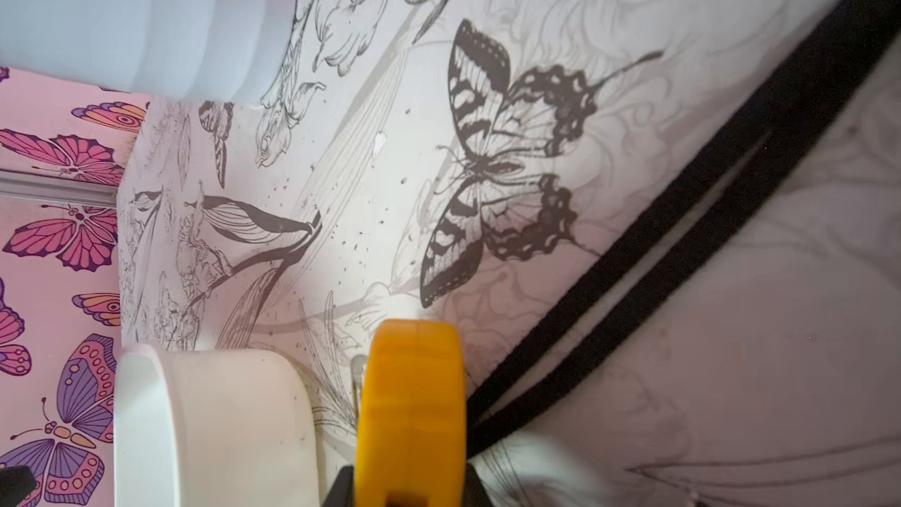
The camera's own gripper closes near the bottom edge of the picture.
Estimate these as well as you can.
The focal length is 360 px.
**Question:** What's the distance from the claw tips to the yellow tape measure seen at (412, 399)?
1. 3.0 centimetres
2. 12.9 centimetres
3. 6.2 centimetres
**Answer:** 1.

